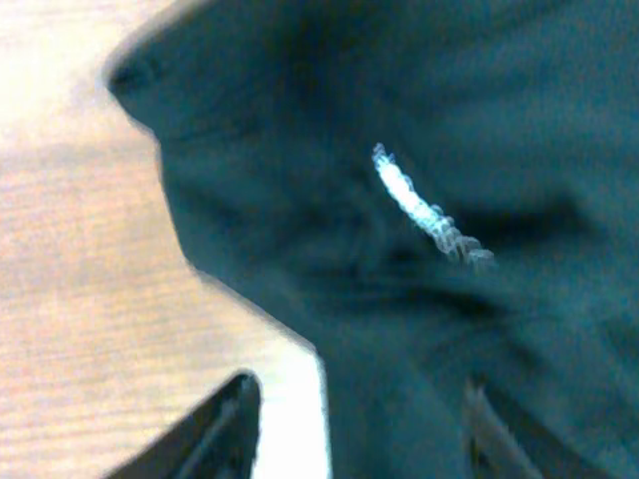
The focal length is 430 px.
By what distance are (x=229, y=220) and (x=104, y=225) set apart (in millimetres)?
71

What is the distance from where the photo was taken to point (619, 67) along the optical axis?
0.695 feet

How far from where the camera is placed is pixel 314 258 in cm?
23.0

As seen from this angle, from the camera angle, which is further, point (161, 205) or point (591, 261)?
point (161, 205)

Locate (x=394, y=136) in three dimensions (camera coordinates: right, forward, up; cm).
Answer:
(4.0, 22.7, 5.5)

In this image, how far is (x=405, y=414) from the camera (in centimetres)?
22.7

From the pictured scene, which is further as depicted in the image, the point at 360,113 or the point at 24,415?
the point at 24,415

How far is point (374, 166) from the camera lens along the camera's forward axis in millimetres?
228

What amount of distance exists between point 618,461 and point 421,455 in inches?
4.10

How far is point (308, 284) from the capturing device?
0.754 ft

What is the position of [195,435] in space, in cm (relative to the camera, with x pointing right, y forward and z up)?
(-1.8, 6.6, -2.9)

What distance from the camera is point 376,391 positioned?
230 millimetres

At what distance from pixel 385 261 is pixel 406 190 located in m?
0.04

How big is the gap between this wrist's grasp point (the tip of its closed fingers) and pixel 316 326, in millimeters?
137

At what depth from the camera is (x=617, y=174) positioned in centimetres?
21.2

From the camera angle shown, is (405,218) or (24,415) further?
(24,415)

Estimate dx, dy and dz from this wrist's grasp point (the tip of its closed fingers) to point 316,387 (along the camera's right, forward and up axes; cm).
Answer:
(-0.8, 13.9, -4.6)

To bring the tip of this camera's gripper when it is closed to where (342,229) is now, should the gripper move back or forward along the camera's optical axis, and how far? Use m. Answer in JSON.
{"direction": "forward", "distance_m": 0.134}

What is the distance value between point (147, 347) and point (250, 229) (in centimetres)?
8.8

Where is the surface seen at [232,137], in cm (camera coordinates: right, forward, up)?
(-4.6, 23.4, 5.4)

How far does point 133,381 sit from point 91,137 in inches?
5.36

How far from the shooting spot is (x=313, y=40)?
0.748ft

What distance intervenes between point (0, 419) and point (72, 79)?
194mm

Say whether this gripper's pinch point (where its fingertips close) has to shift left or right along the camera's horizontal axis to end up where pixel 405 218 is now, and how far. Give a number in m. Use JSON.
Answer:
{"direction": "right", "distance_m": 0.039}

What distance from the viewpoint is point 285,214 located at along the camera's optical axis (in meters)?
0.23
